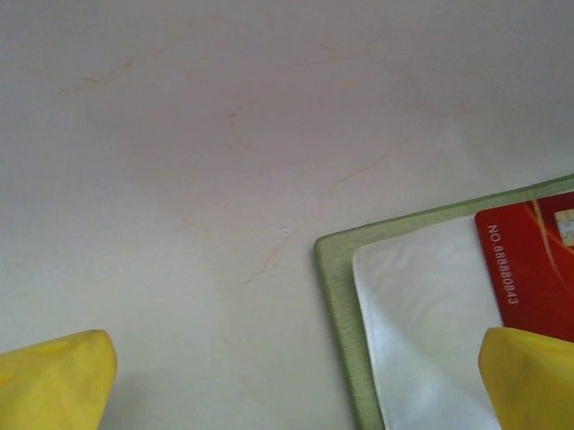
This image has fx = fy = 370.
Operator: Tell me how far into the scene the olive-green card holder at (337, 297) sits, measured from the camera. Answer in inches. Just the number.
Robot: 5
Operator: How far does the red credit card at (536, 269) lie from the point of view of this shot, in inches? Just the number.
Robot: 5
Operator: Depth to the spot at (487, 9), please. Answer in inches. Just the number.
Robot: 6
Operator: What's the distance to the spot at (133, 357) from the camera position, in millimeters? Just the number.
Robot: 119
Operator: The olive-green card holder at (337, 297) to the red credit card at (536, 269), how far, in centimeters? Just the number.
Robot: 7
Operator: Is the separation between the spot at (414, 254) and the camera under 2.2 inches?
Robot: no
